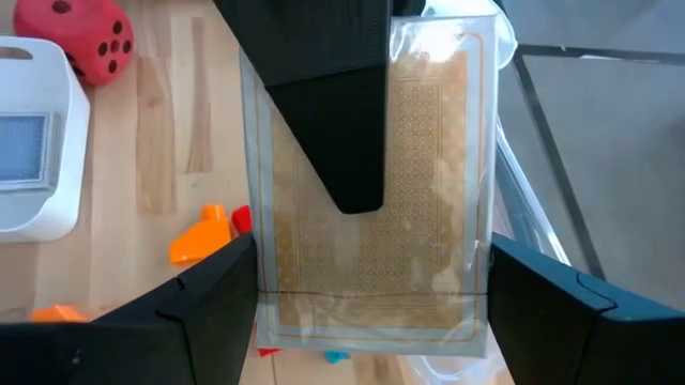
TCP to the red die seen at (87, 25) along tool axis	12 inches
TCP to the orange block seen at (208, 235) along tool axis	9 inches
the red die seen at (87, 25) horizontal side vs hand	left
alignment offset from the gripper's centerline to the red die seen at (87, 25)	left: 11 inches, then up: 4 inches
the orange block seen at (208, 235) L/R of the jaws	left
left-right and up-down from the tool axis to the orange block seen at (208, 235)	left: 6 inches, then down: 5 inches
